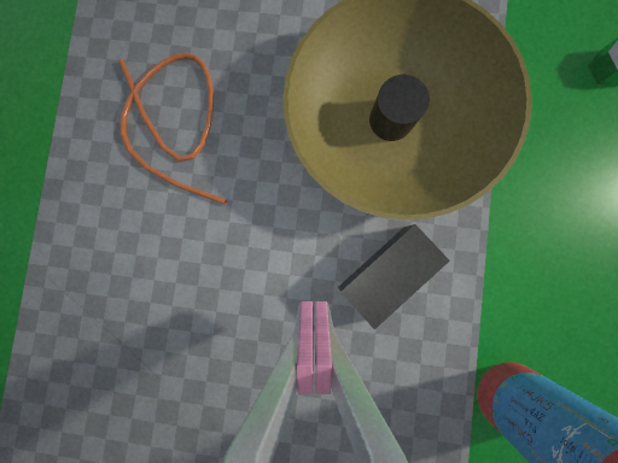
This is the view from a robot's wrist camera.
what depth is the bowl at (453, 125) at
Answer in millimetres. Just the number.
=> 183
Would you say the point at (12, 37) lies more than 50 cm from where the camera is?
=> no
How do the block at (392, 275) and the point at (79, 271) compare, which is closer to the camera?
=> block at (392, 275)
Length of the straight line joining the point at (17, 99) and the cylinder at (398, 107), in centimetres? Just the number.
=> 28.5
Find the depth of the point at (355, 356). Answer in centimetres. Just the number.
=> 18.0
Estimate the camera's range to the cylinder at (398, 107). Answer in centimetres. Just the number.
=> 16.0
